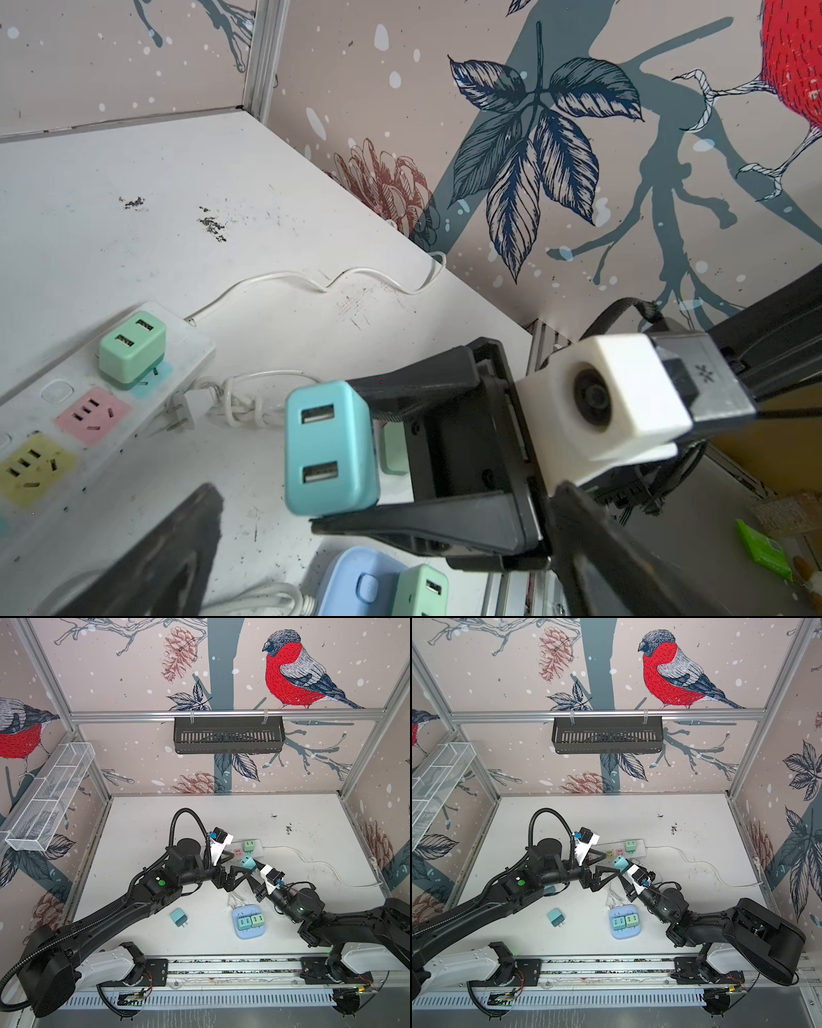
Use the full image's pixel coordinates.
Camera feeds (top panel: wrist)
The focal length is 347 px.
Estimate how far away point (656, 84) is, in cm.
44.8
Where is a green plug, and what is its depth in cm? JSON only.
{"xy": [131, 347], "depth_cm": 25.6}
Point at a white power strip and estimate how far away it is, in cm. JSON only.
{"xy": [189, 347], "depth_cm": 32.2}
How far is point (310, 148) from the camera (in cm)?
74.8
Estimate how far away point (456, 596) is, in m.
0.319
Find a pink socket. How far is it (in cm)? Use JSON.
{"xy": [92, 416], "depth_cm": 25.8}
